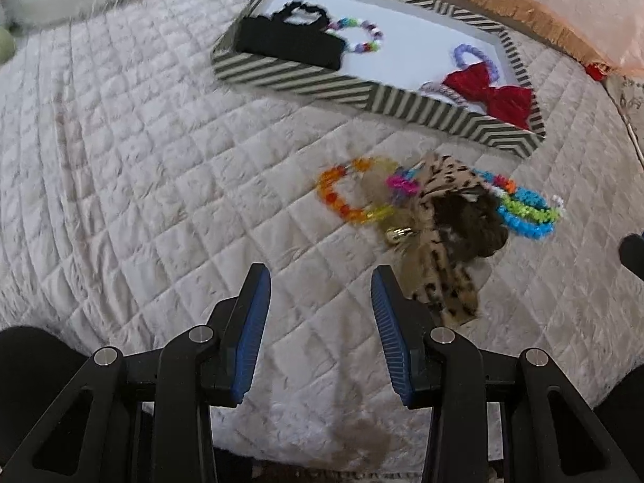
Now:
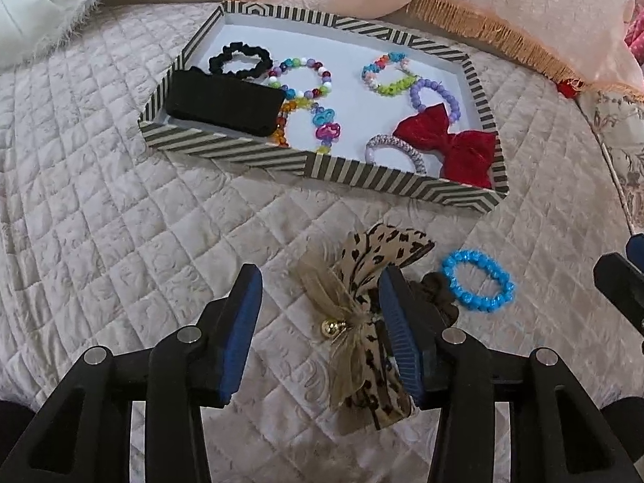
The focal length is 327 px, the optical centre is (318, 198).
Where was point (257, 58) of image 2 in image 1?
[316, 15]
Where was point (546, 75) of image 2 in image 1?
[575, 57]
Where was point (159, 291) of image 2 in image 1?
[227, 197]
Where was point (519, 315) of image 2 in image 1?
[560, 250]
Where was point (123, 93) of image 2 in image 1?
[187, 39]
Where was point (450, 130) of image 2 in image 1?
[491, 85]
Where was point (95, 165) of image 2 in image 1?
[161, 95]
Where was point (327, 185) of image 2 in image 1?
[385, 118]
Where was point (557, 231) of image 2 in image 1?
[589, 185]
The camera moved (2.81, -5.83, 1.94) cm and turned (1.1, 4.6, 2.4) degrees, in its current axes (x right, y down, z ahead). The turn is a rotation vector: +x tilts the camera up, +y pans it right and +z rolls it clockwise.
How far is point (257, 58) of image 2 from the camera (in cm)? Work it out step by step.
Same point in image 1: (316, 15)
Lens distortion: too large to triangulate
Depth by eye ≈ 34.3 cm
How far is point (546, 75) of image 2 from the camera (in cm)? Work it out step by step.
Same point in image 1: (575, 57)
Lens distortion: too large to triangulate
Depth by eye ≈ 49.1 cm
